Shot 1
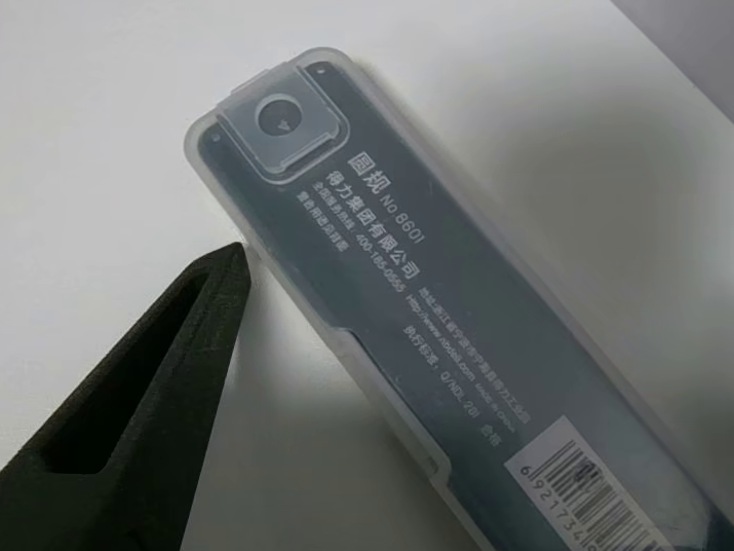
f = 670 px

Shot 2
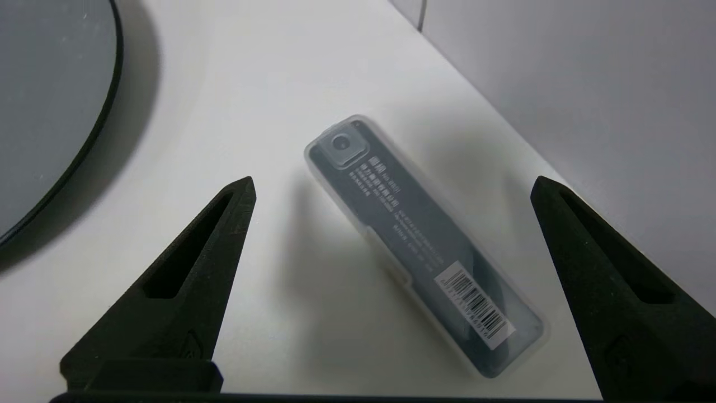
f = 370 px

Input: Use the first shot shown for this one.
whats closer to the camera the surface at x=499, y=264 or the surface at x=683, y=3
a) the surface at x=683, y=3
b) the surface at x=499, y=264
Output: b
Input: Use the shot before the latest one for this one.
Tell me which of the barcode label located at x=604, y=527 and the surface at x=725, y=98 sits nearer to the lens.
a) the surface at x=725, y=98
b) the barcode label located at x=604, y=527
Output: b
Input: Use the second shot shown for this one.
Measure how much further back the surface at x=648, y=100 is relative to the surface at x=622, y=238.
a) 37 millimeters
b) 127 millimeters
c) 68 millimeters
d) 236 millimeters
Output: a
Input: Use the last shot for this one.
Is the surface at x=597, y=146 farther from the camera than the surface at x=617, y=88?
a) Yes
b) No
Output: a
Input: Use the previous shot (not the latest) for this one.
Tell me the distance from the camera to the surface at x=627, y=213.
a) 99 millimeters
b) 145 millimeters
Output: b
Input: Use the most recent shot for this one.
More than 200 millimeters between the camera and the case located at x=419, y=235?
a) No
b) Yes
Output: a
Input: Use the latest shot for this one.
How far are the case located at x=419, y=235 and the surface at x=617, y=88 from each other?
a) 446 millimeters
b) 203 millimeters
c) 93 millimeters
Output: c
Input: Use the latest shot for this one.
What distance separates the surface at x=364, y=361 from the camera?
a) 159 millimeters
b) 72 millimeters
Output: a
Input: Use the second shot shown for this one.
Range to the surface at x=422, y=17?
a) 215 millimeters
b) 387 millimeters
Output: a
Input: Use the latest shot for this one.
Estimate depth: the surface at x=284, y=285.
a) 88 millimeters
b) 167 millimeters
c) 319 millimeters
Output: b
